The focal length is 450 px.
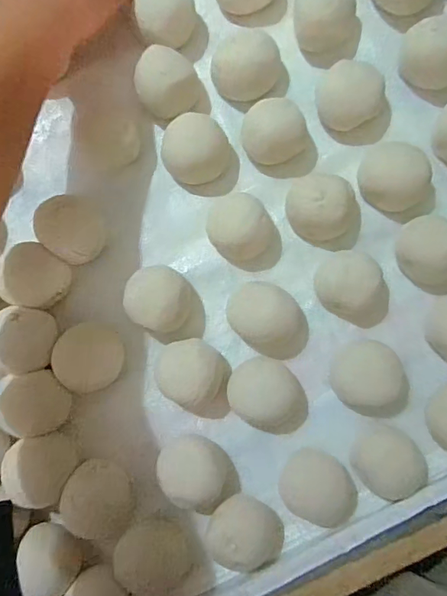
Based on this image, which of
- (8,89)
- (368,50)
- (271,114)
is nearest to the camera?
(8,89)

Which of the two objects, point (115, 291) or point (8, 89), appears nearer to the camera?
point (8, 89)

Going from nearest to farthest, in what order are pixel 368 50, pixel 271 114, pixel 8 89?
pixel 8 89
pixel 271 114
pixel 368 50

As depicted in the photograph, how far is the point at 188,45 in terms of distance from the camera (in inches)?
15.72

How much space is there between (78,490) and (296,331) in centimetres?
22.0

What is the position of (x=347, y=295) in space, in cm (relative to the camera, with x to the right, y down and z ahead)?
(10.0, -0.2, 36.2)

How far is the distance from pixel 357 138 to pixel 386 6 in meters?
0.120

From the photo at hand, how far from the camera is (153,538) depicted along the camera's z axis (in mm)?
369

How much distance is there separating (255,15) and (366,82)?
0.121 m

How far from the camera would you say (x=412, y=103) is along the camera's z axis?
0.395 m

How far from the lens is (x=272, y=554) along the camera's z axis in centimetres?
35.6

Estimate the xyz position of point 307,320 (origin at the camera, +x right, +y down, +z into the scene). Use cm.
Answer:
(7.3, 1.9, 39.2)

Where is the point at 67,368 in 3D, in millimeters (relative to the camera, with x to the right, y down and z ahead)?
(-128, 58, 369)

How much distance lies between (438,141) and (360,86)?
88 millimetres

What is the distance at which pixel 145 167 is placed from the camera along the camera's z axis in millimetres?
393

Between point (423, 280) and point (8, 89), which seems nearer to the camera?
point (8, 89)

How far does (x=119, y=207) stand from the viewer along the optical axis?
0.390m

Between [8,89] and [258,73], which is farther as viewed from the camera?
[258,73]

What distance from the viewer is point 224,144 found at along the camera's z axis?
1.234 feet

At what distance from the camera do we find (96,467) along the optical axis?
0.373 metres

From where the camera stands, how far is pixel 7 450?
35.8 centimetres

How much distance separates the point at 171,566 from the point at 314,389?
0.612ft

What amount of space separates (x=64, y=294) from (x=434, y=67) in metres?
0.366
